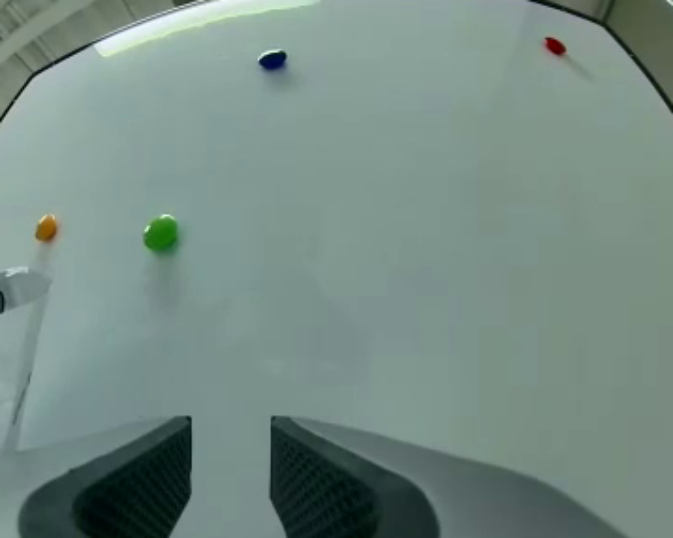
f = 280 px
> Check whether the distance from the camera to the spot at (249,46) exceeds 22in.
no
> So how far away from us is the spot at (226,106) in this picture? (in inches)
Its depth is about 9.0in.
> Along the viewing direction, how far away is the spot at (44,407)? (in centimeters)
It's 12.6cm away.
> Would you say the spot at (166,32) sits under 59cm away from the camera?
yes
